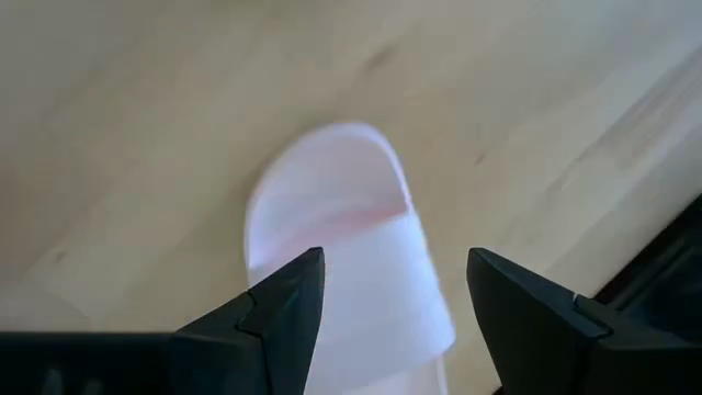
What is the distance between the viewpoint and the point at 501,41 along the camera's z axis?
8.91 inches

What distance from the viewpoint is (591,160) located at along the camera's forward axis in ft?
0.837

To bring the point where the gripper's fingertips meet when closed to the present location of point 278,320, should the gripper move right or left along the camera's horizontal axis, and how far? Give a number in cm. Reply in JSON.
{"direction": "left", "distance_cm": 2.3}

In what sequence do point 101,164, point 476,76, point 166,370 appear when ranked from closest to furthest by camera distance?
point 166,370 < point 101,164 < point 476,76

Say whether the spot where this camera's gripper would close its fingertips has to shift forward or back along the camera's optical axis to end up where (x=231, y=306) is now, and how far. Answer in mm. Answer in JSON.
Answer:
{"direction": "back", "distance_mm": 42}

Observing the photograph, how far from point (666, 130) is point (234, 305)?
0.331 meters

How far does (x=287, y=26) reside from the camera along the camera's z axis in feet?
0.656

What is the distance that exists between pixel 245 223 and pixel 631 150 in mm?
280

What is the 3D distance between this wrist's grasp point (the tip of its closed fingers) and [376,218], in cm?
11.2

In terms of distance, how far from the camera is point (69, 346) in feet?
0.114

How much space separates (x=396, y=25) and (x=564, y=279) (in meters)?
0.220

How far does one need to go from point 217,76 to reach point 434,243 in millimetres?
169

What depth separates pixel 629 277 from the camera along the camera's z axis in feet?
0.912

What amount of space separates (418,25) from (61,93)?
201mm

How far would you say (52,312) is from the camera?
0.659ft

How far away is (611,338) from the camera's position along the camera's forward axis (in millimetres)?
57

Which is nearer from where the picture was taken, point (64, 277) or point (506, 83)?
point (64, 277)

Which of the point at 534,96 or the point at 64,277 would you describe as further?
the point at 534,96

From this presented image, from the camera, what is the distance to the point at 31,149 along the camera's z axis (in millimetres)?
185

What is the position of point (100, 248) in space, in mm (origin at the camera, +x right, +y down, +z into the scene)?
(-144, 27, 200)

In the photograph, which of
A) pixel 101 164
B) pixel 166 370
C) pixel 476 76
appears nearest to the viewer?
pixel 166 370

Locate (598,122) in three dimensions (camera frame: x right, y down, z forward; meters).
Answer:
(0.174, -0.057, 0.251)

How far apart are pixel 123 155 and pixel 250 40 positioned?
9.5 cm

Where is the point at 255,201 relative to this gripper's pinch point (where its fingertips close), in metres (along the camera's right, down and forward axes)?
(-0.069, -0.019, 0.101)

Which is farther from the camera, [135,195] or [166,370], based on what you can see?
[135,195]

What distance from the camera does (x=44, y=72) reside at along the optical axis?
7.11 inches

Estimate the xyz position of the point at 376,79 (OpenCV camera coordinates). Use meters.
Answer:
(0.014, -0.074, 0.215)
